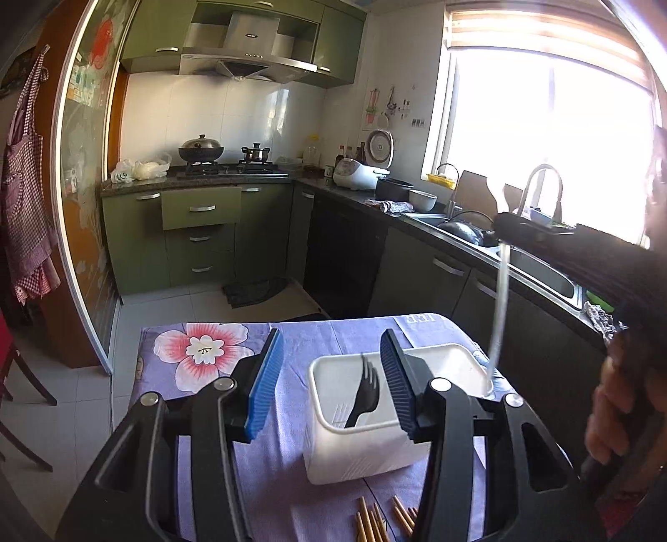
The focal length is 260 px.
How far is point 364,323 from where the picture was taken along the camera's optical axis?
0.475m

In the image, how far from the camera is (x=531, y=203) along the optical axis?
0.982m

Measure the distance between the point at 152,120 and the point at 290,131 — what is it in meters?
1.183

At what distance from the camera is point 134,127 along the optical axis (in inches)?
48.06

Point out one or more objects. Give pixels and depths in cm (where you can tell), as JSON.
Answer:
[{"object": "purple flowered tablecloth", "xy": [275, 480], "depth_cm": 20.1}, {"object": "white utensil holder", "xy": [354, 459], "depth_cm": 16.2}, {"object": "black plastic fork", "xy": [367, 392], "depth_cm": 18.5}, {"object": "spoon", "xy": [498, 300]}]

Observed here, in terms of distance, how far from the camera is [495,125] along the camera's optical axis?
1069 mm

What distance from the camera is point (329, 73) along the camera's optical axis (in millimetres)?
1493

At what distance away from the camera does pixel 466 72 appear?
1093 millimetres

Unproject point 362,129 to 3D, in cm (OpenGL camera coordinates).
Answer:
(23.5, 110.5, -174.0)

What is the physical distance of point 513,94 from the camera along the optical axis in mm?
902

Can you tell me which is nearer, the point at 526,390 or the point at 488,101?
the point at 526,390

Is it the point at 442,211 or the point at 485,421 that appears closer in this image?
the point at 485,421

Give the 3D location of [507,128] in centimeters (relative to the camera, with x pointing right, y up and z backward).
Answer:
(98.8, 80.9, -101.0)

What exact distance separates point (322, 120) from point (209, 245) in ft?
4.881

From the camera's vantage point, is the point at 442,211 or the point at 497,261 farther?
the point at 442,211

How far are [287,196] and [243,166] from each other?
0.419 m

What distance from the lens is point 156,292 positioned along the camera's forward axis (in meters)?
1.449

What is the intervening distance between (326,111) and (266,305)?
5.705 feet
